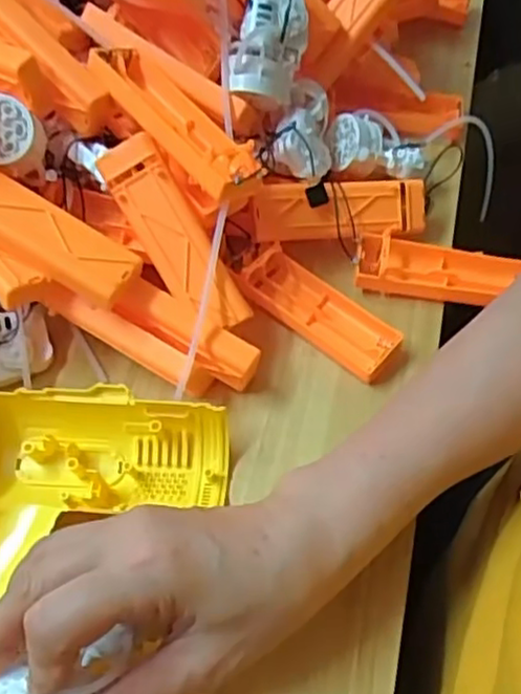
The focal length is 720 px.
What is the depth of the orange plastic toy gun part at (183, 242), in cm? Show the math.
Edges: (120, 143), (230, 328)
Real size ≈ 11.3 cm
Apparent size = √((230 − 120)² + (328 − 143)²) = 215 px
Distance = focal length × real size ÷ apparent size = 720 × 11.3 ÷ 215 = 37.8 cm
